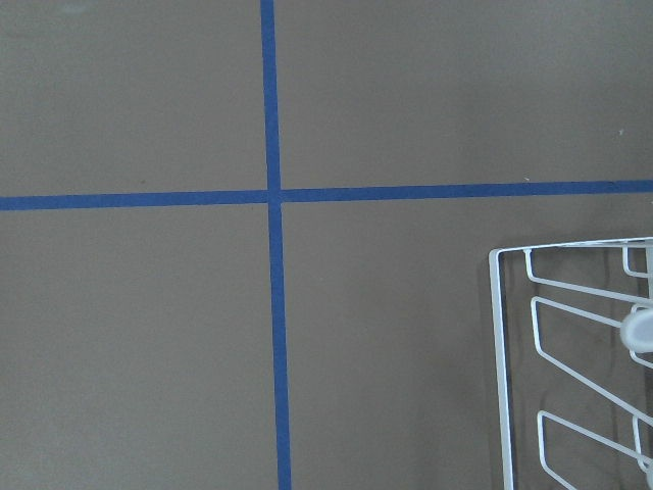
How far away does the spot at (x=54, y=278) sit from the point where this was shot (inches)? Depth: 14.0 in.
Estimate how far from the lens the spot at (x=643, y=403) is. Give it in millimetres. The camera is 377 mm from the spot at (x=643, y=403).
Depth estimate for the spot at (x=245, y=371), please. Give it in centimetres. Roughly 36.3 cm from the viewpoint.
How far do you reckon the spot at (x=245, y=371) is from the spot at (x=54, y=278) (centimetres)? Best guess: 15.9 cm.
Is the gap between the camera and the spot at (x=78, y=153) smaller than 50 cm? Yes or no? Yes
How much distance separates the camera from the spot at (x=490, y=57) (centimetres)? The depth is 37.1 cm.
